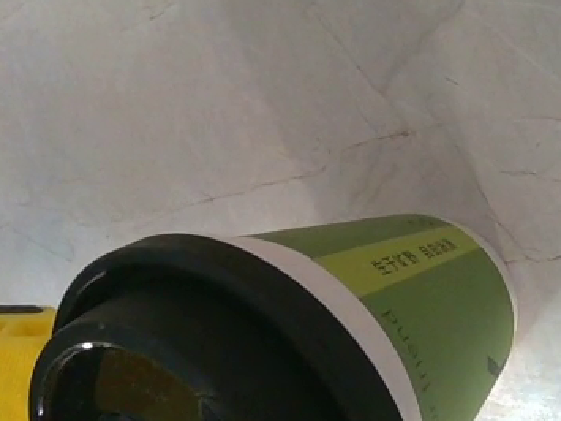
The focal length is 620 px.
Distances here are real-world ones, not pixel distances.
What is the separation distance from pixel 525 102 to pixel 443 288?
7.4cm

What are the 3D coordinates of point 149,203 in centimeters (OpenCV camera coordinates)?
(-6.0, -0.3, 29.5)

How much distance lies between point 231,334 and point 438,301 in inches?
2.28

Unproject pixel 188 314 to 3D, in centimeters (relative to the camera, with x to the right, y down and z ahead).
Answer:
(-1.5, 1.7, 10.2)

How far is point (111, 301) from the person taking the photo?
11.3 cm

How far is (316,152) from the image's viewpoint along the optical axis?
23.3cm

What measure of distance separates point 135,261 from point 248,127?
14.5cm

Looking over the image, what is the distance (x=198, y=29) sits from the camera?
0.259 m

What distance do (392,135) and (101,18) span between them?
0.157 meters

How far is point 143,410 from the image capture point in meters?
0.107

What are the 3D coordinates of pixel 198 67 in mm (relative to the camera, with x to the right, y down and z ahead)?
(-33, -58, 263)

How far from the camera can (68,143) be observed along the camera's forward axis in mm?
326

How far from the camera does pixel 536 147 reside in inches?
7.20

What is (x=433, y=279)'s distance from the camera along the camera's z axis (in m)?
0.143

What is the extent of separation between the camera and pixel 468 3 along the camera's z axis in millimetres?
190

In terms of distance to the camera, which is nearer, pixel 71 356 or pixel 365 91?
pixel 71 356

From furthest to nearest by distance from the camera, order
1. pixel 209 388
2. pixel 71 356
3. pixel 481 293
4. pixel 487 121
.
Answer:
pixel 487 121
pixel 481 293
pixel 71 356
pixel 209 388

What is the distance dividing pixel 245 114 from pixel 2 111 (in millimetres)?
176

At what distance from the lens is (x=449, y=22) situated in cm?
19.4

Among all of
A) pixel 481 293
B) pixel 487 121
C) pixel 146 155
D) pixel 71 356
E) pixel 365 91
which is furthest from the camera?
pixel 146 155

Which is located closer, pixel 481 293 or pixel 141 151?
pixel 481 293

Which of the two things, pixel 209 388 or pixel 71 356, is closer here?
pixel 209 388

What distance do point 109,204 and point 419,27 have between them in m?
0.180
